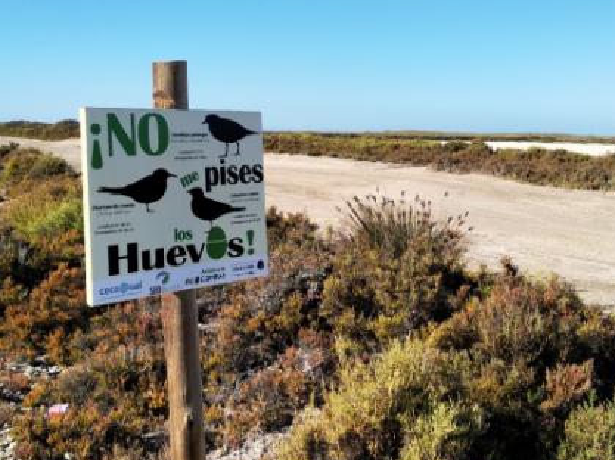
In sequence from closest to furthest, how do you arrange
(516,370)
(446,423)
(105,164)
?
(105,164)
(446,423)
(516,370)

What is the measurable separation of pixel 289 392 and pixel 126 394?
1.49 meters

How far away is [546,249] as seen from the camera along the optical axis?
990 centimetres

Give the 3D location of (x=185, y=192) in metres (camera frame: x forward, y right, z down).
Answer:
(2.90, -0.55, -0.17)

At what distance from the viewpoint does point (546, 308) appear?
19.0ft

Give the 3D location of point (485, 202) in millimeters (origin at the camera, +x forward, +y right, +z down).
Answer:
(15104, 4270, -653)

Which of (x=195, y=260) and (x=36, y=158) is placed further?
(x=36, y=158)

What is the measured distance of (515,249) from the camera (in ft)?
32.2

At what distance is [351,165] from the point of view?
2638 centimetres

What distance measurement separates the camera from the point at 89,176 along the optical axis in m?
2.63

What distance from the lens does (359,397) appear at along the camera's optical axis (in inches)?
180

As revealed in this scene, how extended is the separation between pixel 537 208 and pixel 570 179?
4817 millimetres

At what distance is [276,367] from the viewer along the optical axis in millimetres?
5901

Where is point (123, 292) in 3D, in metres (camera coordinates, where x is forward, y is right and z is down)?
(2.77, -0.78, 0.26)

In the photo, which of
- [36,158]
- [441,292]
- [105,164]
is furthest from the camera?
[36,158]

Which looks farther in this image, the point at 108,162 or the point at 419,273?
the point at 419,273

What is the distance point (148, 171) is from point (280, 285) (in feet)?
14.2

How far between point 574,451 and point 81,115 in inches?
139

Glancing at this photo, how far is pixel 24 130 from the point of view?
73.6m

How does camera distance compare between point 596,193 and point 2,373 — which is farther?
point 596,193

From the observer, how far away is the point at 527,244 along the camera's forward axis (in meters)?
10.3

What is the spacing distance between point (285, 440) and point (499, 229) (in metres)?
7.93

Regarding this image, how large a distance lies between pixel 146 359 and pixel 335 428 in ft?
8.48
